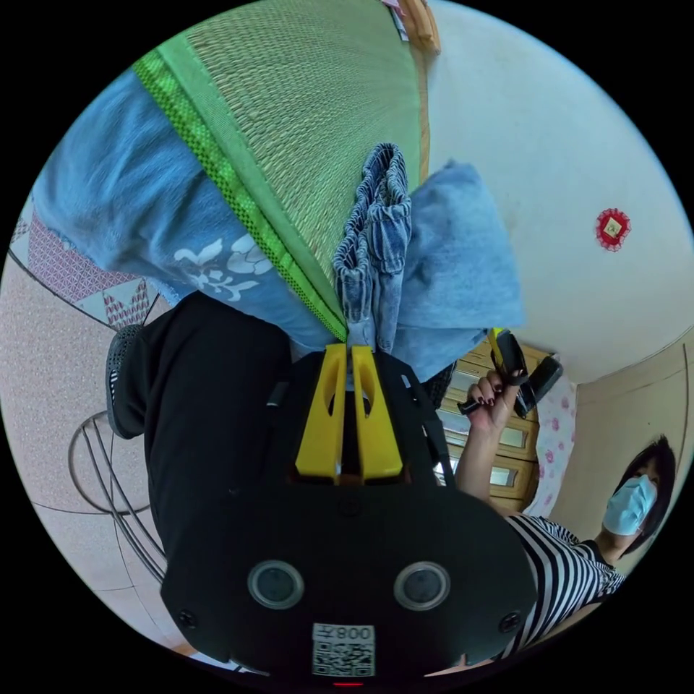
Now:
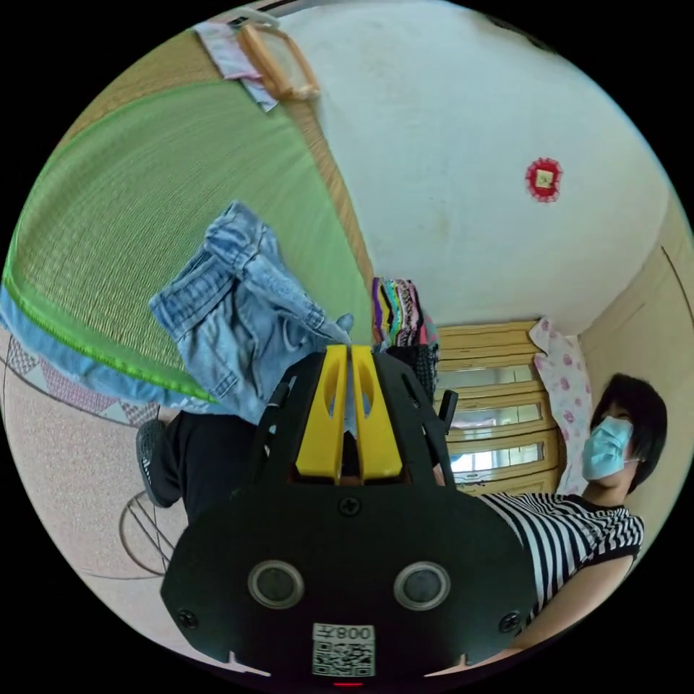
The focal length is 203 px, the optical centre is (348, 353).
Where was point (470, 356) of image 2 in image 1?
[479, 363]
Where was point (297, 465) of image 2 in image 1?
on the gripper
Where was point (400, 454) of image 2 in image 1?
on the gripper
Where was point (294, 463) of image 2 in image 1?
on the gripper
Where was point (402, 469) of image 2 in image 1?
on the gripper
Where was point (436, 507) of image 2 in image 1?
on the gripper
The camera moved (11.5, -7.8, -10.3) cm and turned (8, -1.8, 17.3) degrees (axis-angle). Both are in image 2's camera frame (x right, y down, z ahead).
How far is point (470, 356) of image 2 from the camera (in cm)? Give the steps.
Match in image 1: (479, 363)
Lens distortion: too large to triangulate
Depth by eye ~ 175.0 cm
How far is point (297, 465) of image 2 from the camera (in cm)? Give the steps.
Match in image 1: it moves with the camera, so can't triangulate
Depth by eye ~ 6.2 cm
